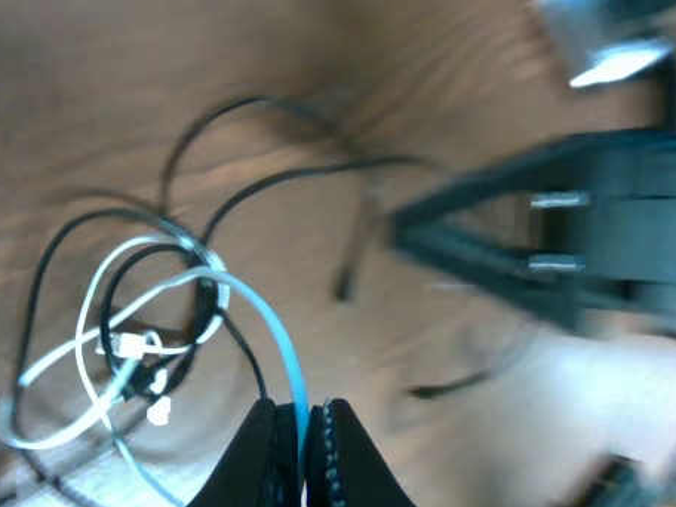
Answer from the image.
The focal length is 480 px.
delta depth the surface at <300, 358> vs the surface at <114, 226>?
The gap is 2.0 in.
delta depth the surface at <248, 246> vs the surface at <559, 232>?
The gap is 6.9 in.
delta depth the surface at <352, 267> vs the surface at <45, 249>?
The gap is 4.2 in.
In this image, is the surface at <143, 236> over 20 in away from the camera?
no
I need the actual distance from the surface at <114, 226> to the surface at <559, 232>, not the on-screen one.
~10.0 in
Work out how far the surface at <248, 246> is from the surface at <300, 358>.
About 3.5 in.
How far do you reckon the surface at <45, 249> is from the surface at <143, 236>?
Estimated: 2.3 in.
